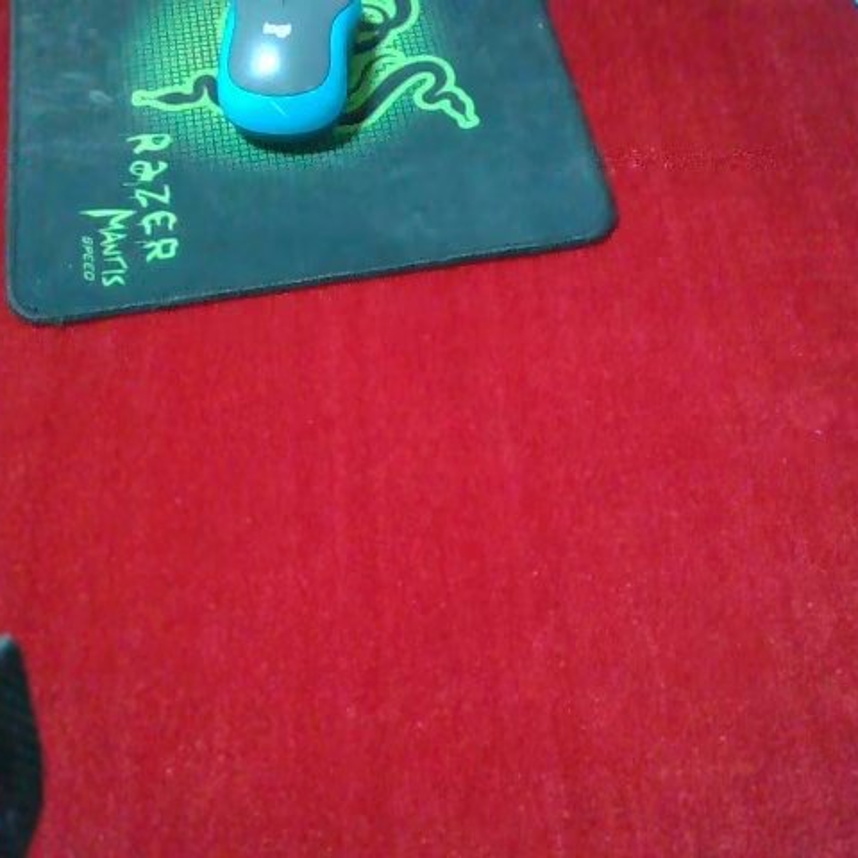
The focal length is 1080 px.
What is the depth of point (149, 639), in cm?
36.0
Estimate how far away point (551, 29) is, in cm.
51.0
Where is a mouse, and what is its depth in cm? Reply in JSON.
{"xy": [286, 49], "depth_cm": 45.0}
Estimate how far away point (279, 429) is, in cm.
40.1
